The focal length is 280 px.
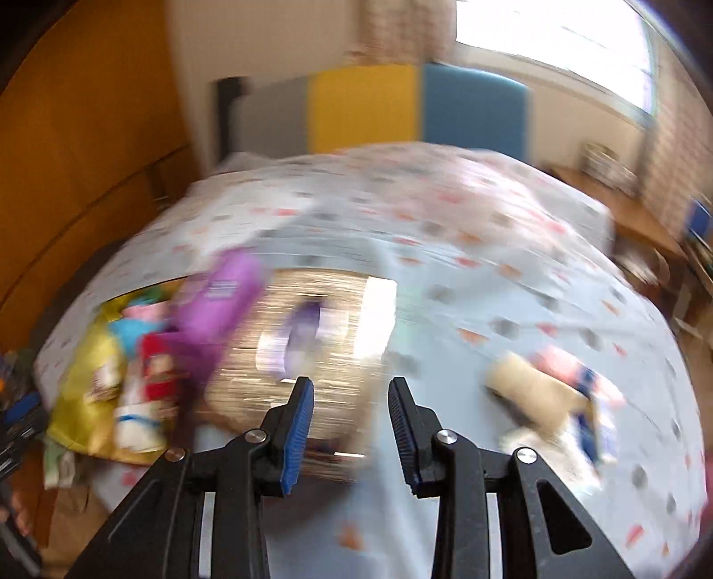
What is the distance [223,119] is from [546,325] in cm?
137.6

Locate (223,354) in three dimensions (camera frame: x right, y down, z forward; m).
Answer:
(-0.099, 0.034, 0.194)

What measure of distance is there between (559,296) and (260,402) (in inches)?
16.90

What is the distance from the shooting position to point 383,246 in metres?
0.43

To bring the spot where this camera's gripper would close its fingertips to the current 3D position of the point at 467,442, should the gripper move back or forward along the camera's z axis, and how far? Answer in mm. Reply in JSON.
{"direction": "back", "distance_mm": 59}

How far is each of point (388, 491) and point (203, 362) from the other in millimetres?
193

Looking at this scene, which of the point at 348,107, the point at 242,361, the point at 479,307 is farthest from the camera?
the point at 348,107

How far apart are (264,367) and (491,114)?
0.95 meters

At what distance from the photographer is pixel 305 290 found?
233 millimetres

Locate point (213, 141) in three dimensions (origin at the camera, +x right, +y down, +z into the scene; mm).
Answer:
(-773, -957, 1190)

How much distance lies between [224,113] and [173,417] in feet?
4.16

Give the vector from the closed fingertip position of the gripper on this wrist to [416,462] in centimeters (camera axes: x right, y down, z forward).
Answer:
(1.8, 0.7, -6.1)

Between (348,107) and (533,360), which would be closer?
(533,360)

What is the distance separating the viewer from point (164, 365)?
24.5 cm

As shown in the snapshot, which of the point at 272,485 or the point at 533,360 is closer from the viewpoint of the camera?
the point at 272,485

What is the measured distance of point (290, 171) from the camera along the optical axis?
74.7cm

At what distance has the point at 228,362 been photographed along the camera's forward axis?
0.19 metres

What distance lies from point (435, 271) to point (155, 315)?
1.392ft

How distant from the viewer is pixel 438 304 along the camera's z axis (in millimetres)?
344

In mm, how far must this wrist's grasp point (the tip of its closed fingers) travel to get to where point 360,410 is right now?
40

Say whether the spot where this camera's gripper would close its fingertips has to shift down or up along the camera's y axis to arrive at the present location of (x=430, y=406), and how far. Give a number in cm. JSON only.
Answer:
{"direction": "down", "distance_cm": 6.1}

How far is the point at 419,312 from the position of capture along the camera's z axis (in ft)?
1.12

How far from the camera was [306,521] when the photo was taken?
0.603 feet

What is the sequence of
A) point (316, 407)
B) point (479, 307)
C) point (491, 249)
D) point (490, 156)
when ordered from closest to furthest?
1. point (316, 407)
2. point (479, 307)
3. point (491, 249)
4. point (490, 156)

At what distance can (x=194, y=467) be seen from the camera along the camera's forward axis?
0.200 ft

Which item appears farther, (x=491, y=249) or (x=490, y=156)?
(x=490, y=156)

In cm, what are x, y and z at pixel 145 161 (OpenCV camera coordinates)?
(-102.4, -74.9, 92.9)
